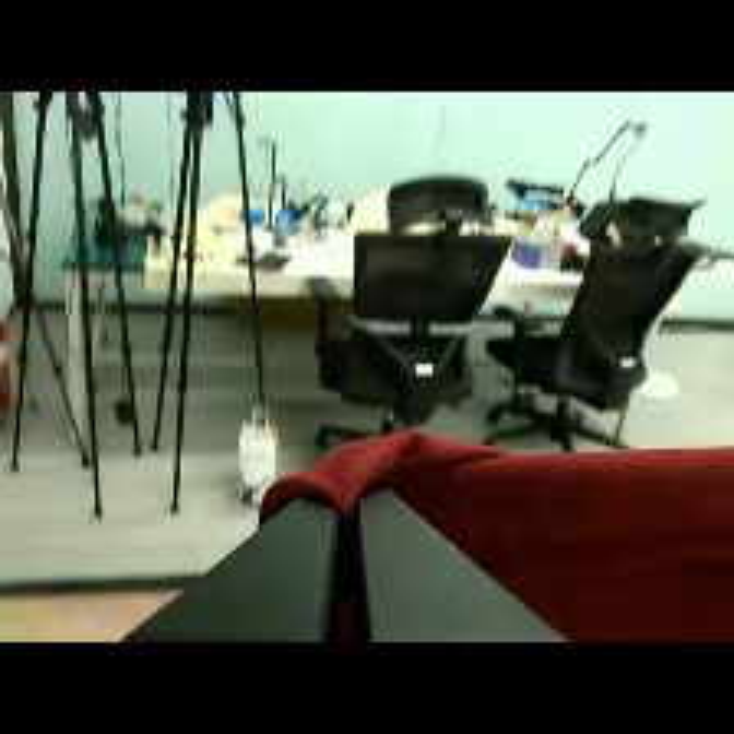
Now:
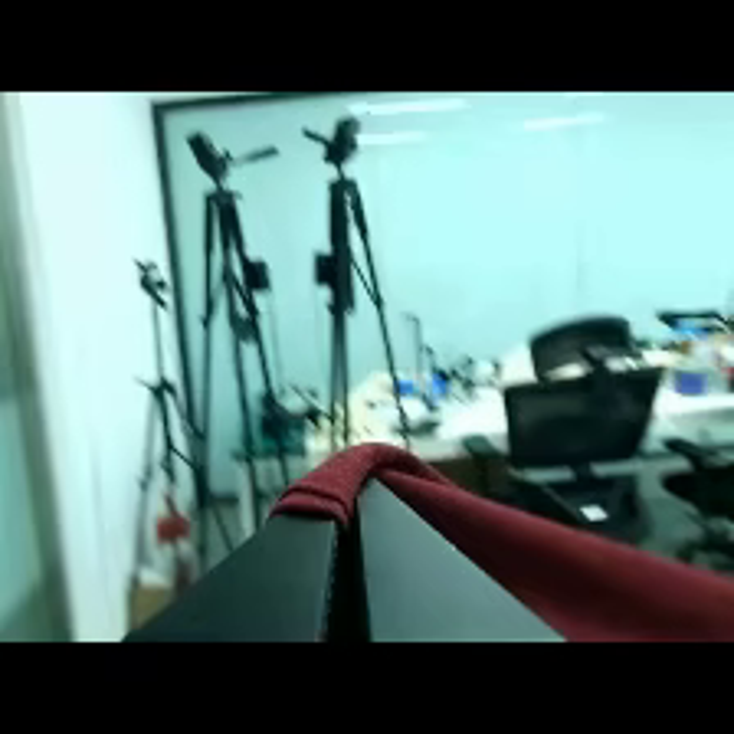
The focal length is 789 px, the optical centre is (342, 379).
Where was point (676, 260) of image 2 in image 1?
[538, 130]
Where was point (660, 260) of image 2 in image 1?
[523, 127]
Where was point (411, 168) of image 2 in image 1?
out of view
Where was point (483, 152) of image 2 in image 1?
out of view
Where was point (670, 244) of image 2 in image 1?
[535, 112]
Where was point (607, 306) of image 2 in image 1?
[465, 164]
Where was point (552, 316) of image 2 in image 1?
[411, 165]
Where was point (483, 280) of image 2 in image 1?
[349, 114]
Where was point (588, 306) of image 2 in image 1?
[447, 161]
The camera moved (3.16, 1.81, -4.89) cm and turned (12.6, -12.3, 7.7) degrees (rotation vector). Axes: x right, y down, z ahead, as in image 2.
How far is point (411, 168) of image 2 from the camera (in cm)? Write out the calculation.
In image 1: out of view, so can't triangulate
Depth by eye ≈ 317.0 cm
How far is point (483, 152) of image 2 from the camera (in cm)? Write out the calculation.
In image 1: out of view, so can't triangulate
Depth by eye ≈ 313.9 cm
